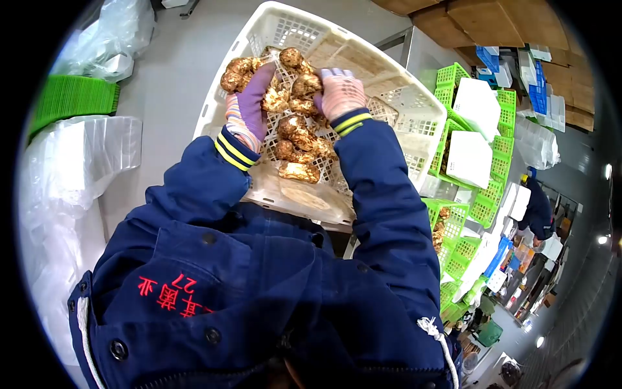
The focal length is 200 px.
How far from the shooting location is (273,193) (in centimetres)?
33.9

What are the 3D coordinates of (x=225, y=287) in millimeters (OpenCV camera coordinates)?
(-94, 76, 164)

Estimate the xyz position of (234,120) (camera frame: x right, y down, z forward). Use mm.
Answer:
(-118, -115, 227)

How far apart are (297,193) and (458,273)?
33.05 inches

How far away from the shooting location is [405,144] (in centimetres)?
49.0

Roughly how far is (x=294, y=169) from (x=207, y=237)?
306 mm

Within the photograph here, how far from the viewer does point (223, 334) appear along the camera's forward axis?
10.1cm

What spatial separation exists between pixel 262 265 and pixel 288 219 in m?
0.242

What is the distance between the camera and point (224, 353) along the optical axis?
0.301 ft

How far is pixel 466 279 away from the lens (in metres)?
1.316

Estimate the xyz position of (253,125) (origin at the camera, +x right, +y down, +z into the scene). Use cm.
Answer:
(-9.0, -10.7, 23.5)

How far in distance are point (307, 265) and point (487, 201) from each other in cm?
83.9

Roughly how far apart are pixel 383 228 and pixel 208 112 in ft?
1.087

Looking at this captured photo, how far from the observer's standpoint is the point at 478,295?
142.3cm

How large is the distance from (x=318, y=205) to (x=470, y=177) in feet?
2.057

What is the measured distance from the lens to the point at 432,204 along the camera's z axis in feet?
1.738

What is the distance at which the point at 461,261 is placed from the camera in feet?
2.395

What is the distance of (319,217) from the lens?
370 millimetres
